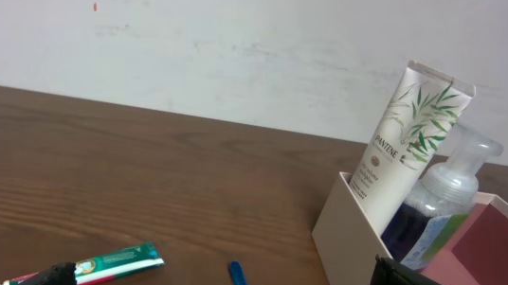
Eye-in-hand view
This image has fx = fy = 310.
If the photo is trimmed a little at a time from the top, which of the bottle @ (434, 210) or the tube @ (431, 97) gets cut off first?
The tube

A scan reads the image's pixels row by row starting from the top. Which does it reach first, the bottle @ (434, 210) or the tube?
The tube

